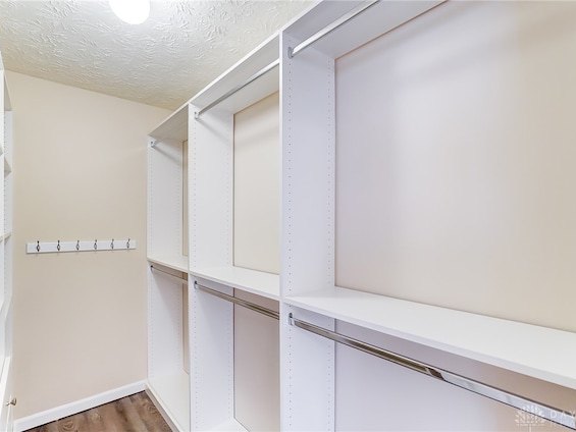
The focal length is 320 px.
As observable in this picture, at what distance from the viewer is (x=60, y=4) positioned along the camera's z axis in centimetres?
151

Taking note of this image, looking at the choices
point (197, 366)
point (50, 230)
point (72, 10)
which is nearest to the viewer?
point (72, 10)

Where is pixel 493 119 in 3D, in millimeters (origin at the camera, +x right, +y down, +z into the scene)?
(619, -289, 922)

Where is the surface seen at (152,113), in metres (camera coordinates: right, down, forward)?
(-1.21, -0.91, 2.88)

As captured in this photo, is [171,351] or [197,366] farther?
[171,351]

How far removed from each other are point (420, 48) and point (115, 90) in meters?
2.34

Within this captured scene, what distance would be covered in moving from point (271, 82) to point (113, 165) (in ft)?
5.65

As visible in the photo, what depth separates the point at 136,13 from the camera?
140 centimetres

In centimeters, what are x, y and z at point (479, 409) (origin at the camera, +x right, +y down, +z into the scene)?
(58, 59, 94)

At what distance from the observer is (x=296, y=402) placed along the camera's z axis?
1.26m

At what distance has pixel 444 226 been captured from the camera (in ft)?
3.41

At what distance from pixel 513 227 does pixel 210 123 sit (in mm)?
1795

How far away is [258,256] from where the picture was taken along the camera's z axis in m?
1.96

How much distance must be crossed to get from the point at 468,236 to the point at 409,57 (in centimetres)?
68

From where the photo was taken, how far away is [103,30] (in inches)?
67.0

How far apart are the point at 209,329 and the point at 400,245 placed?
1.46m

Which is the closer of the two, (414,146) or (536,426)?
(536,426)

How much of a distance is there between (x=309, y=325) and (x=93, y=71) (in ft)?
7.30

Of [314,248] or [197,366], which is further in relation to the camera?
[197,366]

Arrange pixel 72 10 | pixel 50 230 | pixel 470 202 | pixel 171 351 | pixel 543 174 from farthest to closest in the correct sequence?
1. pixel 171 351
2. pixel 50 230
3. pixel 72 10
4. pixel 470 202
5. pixel 543 174

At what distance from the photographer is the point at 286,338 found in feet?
4.15

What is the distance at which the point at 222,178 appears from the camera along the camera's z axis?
7.09 feet

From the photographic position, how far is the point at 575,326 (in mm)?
768
